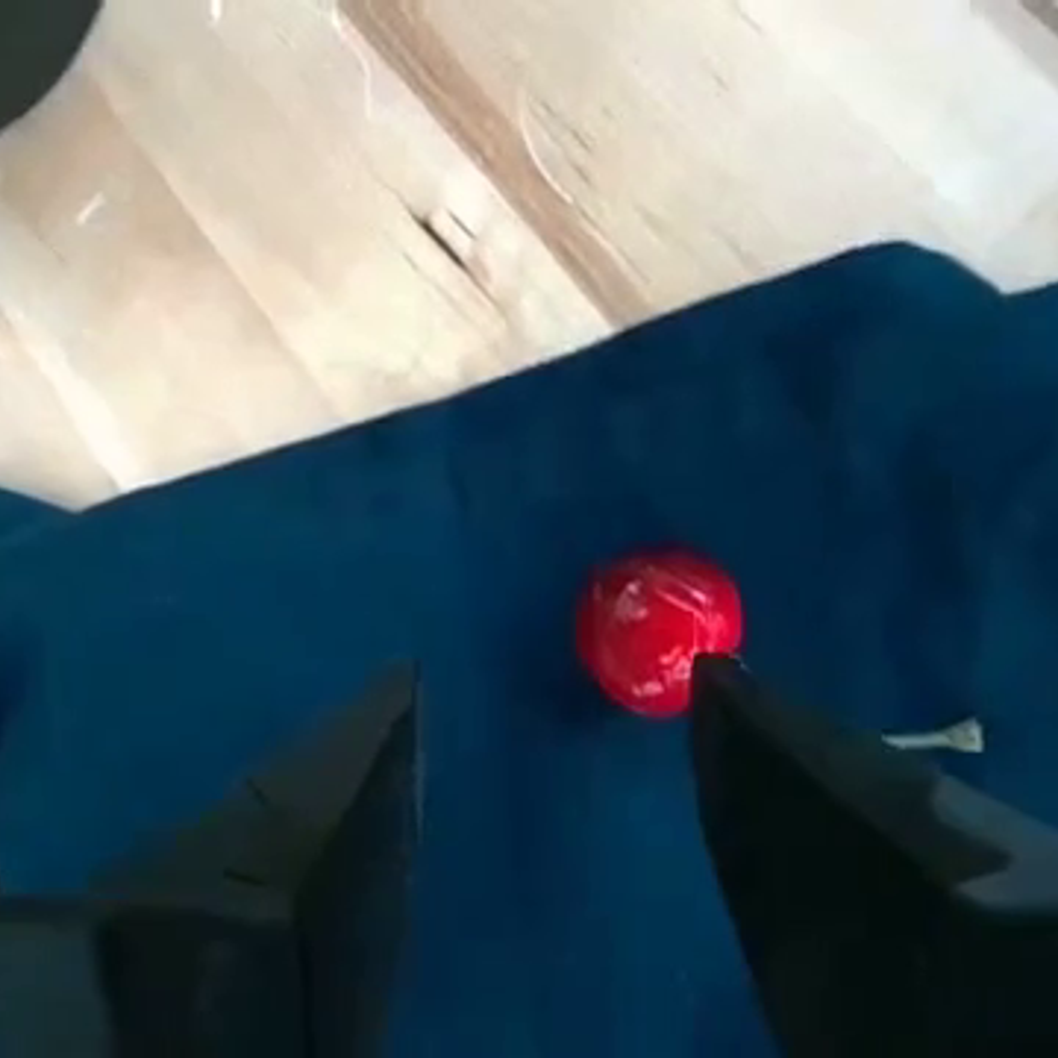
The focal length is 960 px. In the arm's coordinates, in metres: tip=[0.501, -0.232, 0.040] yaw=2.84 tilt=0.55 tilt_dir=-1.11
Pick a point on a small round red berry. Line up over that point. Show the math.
Small round red berry: at (656, 630)
Going straight down, the gripper lands at: (615, 670)
Error right in the picture ~ 0.006 m
Error up in the picture ~ 0.005 m
Picture right, in the arm's axes = (cos(yaw), sin(yaw)) = (cos(2.84), sin(2.84)) = (-0.955, 0.297)
Picture up, in the arm's axes = (-sin(yaw), cos(yaw)) = (-0.297, -0.955)
Move = error right * picture right + error up * picture up = 0.006 * (-0.955, 0.297) + 0.005 * (-0.297, -0.955) = (-0.007, -0.003) m
New position = tip + move = (0.501, -0.232) + (-0.007, -0.003) = (0.494, -0.235) m
Length of the move = sqrt((-0.007)**2 + (-0.003)**2) = 0.008 m
Lined up before the move (within 0.02 m)? 0.008 < 0.02, so yes
